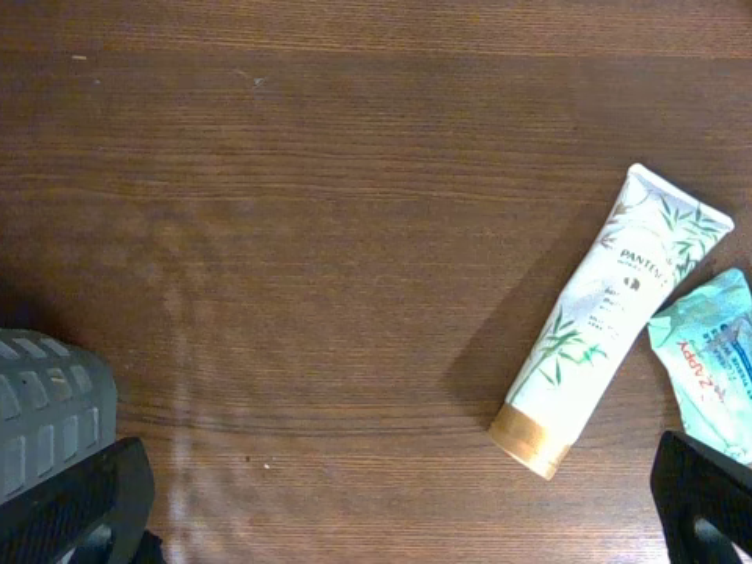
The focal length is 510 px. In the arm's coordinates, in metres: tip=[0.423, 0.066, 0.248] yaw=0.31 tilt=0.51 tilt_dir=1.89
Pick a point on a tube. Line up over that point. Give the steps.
Tube: pixel (663, 229)
Going straight down, the gripper lands at: (406, 352)
Offset right in the picture ≈ 0.167 m
Offset up in the picture ≈ 0.082 m
Picture right, in the arm's axes = (cos(yaw), sin(yaw)) = (cos(0.31), sin(0.31)) = (0.952, 0.305)
Picture up, in the arm's axes = (-sin(yaw), cos(yaw)) = (-0.305, 0.952)
Move = offset right × picture right + offset up × picture up = 0.167 × (0.952, 0.305) + 0.082 × (-0.305, 0.952) = (0.134, 0.129) m
Goal = tip + move = (0.423, 0.066) + (0.134, 0.129) = (0.557, 0.195) m
Length of the move = √(0.134² + 0.129²) = 0.186 m
Already lined up (within 0.02 m)? 0.186 ≥ 0.02, so no
